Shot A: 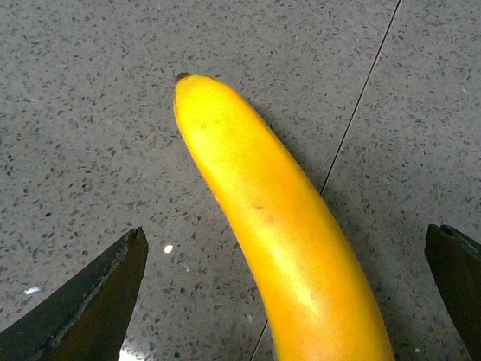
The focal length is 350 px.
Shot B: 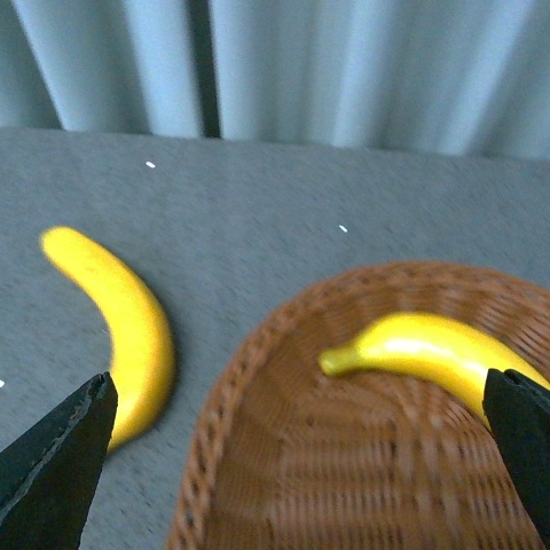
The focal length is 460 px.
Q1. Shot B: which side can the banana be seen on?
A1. left

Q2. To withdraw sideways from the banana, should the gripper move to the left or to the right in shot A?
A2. left

